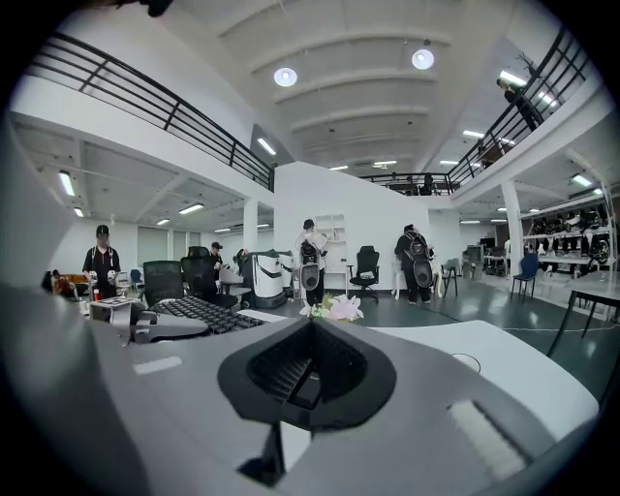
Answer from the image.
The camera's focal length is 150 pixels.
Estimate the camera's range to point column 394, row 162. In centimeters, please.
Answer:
536.5 cm or so.
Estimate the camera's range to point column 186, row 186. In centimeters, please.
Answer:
233.1 cm or so.
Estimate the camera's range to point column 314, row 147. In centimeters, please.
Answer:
547.7 cm or so.
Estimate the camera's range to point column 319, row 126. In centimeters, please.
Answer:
438.6 cm or so.
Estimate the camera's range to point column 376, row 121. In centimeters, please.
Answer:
384.3 cm or so.
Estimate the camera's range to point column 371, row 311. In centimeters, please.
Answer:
210.0 cm or so.
